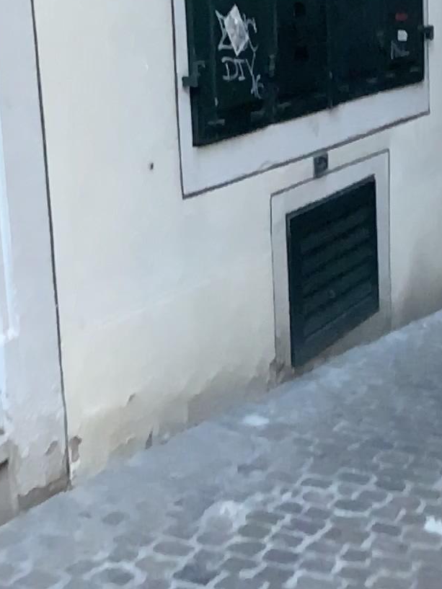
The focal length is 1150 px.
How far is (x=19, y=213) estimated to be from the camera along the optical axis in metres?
3.09

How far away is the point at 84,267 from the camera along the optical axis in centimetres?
335

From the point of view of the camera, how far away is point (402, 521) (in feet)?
10.7

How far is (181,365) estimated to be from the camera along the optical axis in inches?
153

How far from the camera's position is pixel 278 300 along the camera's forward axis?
4464 mm

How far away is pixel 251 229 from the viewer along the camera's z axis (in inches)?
166

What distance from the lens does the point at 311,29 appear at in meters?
4.43

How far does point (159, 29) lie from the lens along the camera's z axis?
11.6 ft

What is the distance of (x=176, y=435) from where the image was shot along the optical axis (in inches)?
154
